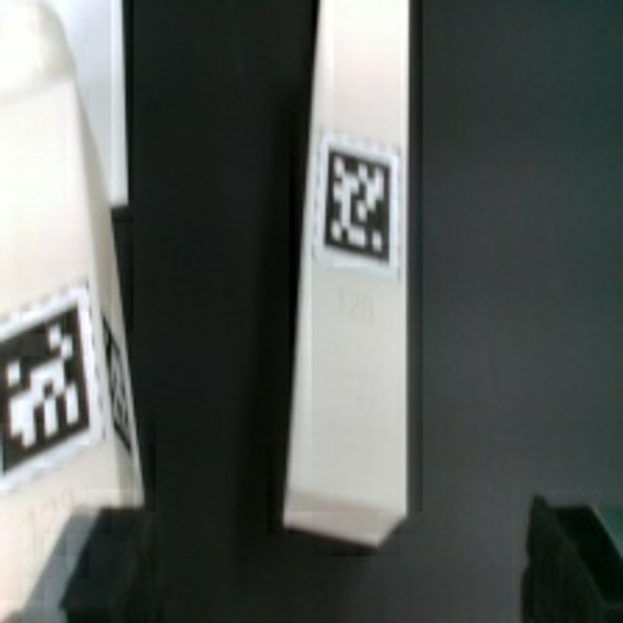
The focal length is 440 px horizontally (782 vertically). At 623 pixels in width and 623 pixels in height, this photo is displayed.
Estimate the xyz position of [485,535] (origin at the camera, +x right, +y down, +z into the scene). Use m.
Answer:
(0.056, 0.042, 0.145)

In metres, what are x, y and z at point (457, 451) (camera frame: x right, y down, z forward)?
(0.048, 0.028, 0.151)

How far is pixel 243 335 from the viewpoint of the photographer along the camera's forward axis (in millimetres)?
150

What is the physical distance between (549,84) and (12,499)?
0.690 ft

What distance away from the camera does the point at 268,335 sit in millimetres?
152

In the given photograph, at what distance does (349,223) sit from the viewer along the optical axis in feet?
0.427

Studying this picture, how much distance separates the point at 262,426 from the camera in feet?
0.473

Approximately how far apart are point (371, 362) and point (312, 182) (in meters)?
0.036

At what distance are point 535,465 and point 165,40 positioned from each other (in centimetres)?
16.3

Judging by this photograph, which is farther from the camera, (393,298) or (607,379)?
(607,379)

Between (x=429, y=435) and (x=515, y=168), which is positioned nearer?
(x=429, y=435)

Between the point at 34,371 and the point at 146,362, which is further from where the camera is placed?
the point at 146,362

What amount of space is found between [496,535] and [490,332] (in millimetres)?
41

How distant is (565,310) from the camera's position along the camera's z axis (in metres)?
0.169

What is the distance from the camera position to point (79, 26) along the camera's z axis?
0.169m

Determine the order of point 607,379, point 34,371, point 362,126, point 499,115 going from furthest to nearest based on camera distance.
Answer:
point 499,115, point 607,379, point 362,126, point 34,371

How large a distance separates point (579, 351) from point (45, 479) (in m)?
0.174

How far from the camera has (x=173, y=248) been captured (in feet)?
0.506

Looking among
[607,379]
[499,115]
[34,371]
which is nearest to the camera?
[34,371]

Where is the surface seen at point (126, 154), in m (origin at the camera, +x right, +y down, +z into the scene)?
(-0.069, -0.031, 0.160)

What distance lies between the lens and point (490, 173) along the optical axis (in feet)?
0.585

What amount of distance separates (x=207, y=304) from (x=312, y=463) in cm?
5.8

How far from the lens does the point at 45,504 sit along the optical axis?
0.103m
